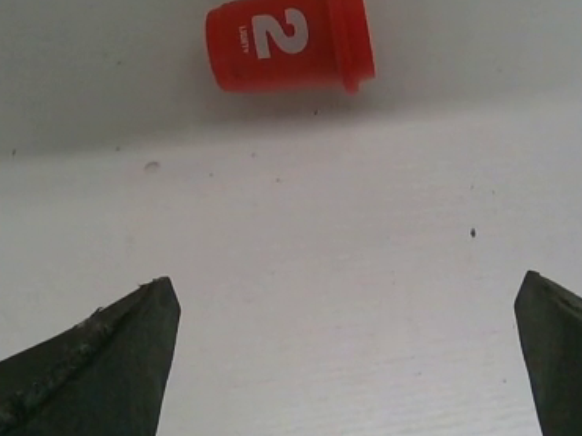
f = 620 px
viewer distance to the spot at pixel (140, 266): 20 centimetres.
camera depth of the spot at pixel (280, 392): 21 centimetres.
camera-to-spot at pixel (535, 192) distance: 19 centimetres.
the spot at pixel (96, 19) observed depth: 18 centimetres.
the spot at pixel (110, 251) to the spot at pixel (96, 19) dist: 7 centimetres.
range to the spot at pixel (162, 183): 19 centimetres.
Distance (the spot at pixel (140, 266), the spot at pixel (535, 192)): 13 centimetres.
